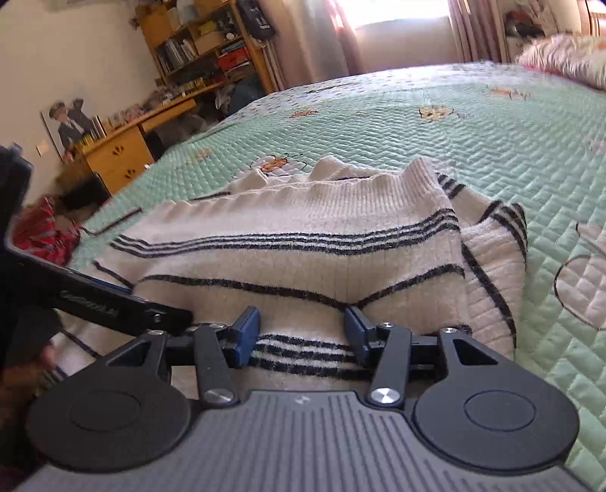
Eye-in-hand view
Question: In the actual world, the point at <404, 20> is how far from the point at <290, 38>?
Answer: 0.95 metres

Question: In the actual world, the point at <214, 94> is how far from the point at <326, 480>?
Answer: 2.54 metres

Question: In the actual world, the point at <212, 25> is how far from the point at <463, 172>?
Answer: 2.43 metres

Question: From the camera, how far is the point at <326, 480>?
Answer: Maybe 0.03 metres.

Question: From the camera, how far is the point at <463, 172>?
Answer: Maybe 0.30 metres.

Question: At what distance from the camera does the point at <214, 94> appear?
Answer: Estimated at 2.06 metres.

